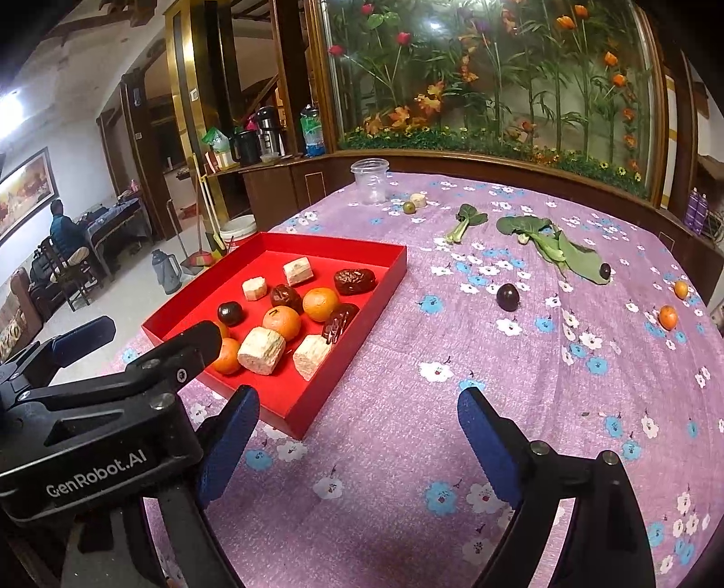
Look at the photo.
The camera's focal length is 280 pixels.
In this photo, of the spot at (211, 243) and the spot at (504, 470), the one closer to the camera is the spot at (504, 470).
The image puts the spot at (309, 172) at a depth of 1.431 m.
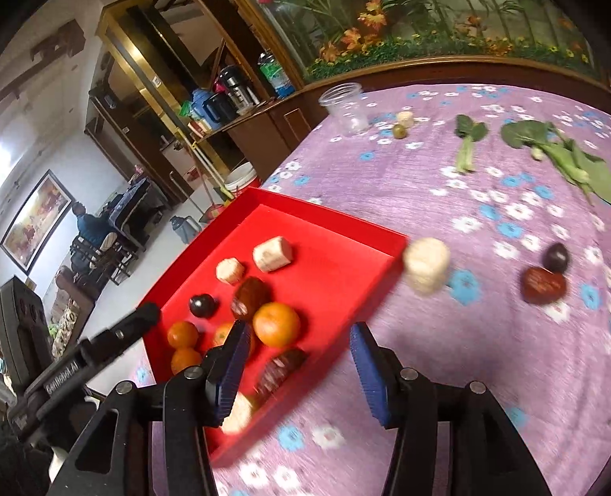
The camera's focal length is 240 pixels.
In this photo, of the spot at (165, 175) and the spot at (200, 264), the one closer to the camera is the spot at (200, 264).
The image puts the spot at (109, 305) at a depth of 2.507 m.
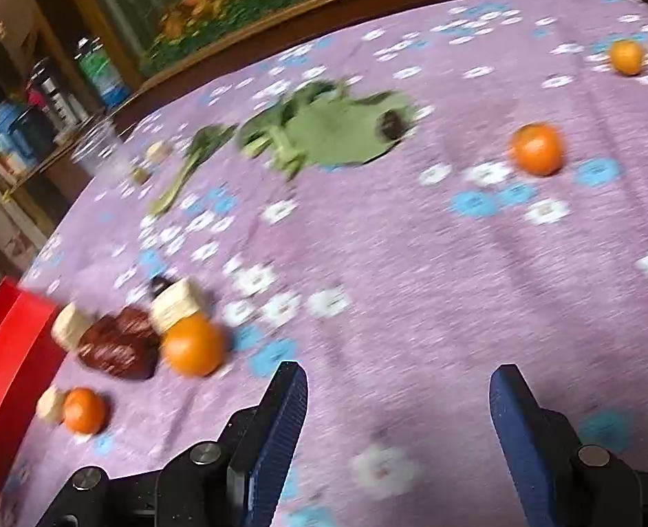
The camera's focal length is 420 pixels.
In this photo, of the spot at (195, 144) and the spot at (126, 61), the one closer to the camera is the spot at (195, 144).
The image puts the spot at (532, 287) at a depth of 0.178 m.
